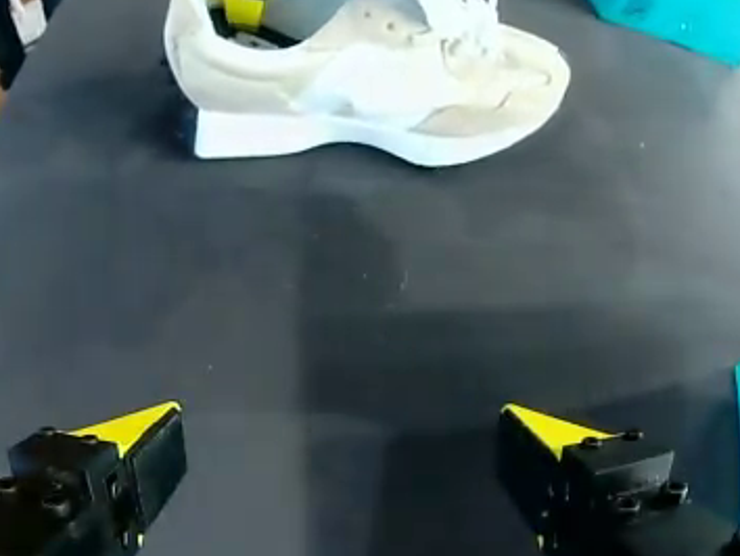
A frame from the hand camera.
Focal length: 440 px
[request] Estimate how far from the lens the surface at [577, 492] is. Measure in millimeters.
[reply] 69 mm.
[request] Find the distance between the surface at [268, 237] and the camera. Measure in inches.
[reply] Estimated at 10.6 in.
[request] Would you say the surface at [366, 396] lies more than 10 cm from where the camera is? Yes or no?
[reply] Yes
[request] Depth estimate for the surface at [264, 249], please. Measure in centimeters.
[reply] That's 26.6 cm.
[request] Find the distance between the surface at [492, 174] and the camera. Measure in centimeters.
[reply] Approximately 30.5 cm.
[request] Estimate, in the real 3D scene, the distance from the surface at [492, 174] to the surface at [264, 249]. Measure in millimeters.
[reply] Just about 170 mm.
